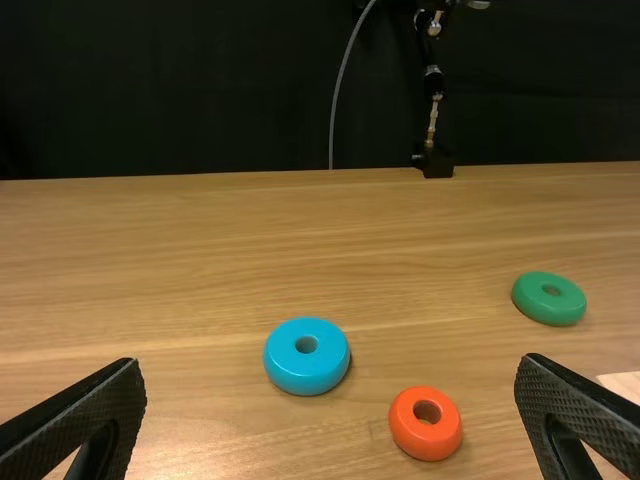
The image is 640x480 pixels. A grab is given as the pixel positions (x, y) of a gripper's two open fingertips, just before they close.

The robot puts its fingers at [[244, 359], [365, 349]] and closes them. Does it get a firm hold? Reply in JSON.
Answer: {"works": true}

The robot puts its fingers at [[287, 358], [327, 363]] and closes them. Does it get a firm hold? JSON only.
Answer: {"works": false, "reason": "too_narrow"}

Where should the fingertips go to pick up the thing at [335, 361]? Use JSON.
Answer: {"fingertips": [[250, 361], [363, 361]]}

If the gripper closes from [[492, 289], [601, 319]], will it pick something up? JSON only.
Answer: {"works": true}

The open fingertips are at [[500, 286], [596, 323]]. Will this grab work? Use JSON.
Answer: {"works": true}

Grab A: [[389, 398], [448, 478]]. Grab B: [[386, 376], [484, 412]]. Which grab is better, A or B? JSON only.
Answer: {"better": "A", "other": "slips"}

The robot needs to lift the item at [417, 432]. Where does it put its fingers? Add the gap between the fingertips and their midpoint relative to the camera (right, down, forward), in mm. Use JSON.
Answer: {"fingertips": [[371, 411], [478, 454]], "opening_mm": 65, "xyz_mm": [60, 118, 236]}

